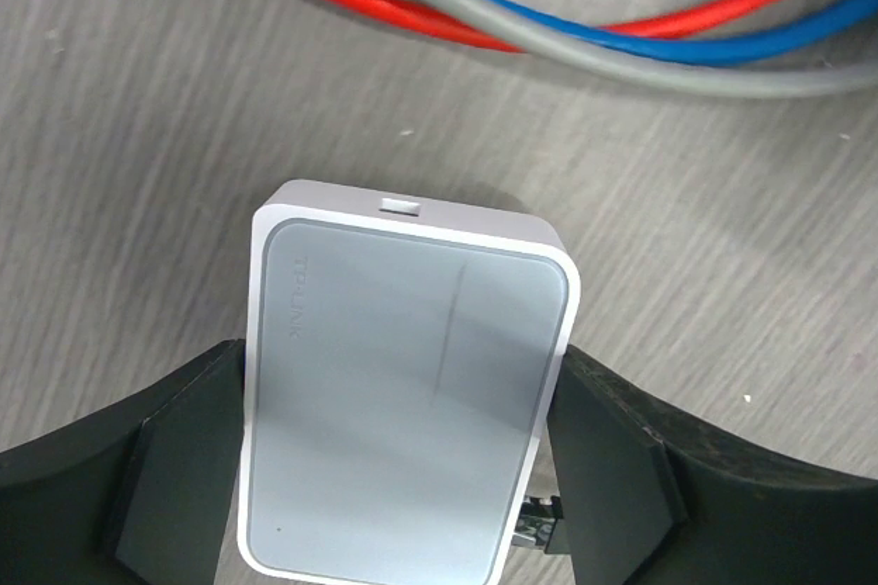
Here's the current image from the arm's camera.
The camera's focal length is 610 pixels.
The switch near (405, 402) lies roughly 15 millimetres from the fingertips.
